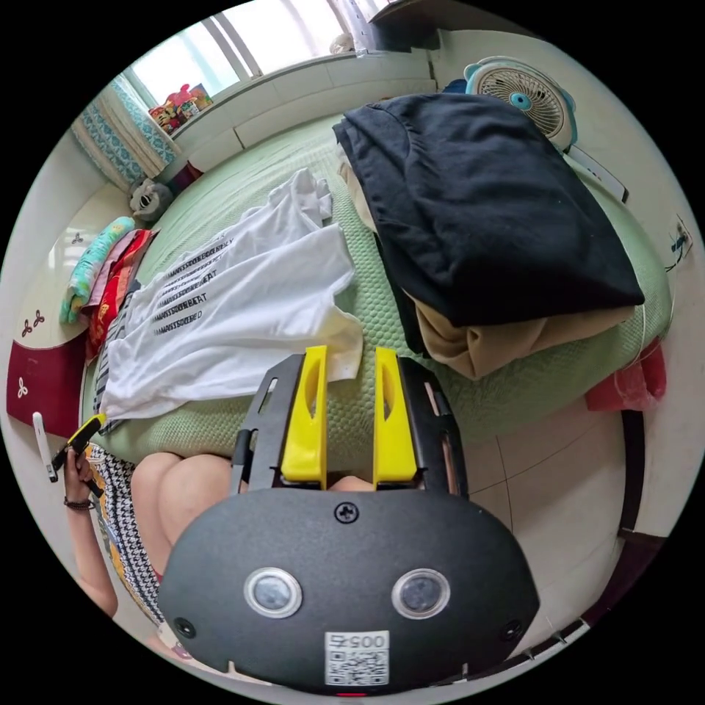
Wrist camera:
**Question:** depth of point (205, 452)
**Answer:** about 8.0 inches

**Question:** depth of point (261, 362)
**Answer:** about 7.4 inches

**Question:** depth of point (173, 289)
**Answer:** about 11.6 inches

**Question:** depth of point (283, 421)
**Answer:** about 2.9 inches

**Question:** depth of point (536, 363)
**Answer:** about 5.5 inches

